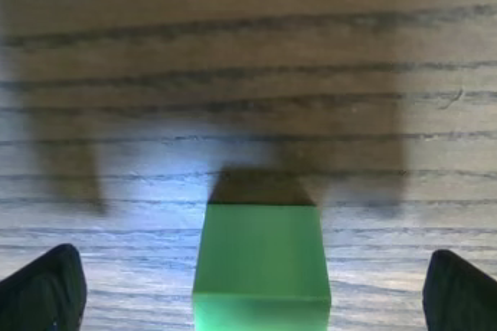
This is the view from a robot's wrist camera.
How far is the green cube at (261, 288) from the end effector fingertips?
From the fingertips, the distance to the green cube at (261, 288) comes to 1.2 centimetres.
